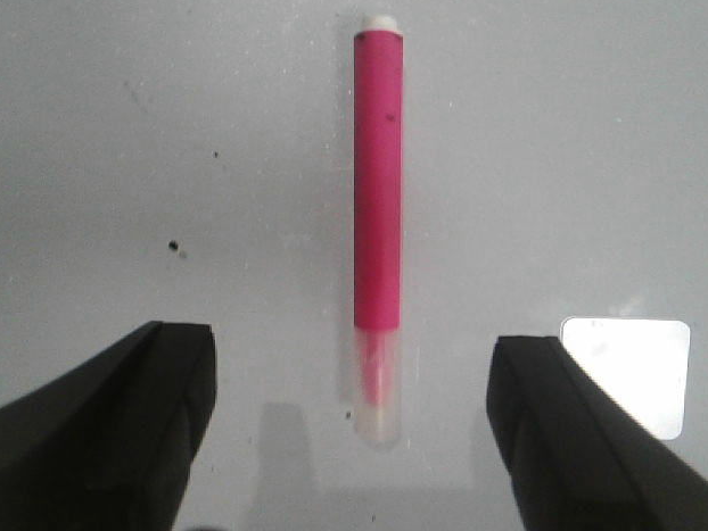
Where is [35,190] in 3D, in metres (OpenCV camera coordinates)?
(-0.112, -0.027, 0.199)

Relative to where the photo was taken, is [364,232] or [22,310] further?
[22,310]

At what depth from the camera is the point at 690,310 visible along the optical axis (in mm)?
189

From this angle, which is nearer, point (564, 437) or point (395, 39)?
point (564, 437)

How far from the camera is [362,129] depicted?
176 millimetres

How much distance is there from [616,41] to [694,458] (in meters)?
0.144

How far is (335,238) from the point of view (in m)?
0.194

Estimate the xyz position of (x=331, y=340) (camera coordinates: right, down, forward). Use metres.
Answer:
(-0.008, 0.026, 0.198)

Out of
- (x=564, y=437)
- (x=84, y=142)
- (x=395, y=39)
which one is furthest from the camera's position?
(x=84, y=142)

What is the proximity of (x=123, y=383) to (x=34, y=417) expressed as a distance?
0.015 meters

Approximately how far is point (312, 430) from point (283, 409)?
0.041 ft

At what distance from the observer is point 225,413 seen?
0.665ft

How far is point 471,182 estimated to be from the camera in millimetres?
189

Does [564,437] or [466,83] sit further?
[466,83]

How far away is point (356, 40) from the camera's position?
173 mm

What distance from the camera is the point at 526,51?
0.602 feet

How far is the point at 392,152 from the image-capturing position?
17.8cm

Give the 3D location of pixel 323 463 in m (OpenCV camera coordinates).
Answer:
(-0.011, 0.070, 0.203)

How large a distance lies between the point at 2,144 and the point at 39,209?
2.6 centimetres

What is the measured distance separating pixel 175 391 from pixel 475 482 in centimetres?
14.4

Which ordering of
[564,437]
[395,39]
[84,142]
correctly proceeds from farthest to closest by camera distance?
[84,142]
[395,39]
[564,437]

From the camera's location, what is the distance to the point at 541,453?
0.083 metres

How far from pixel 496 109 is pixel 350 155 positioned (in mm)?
52
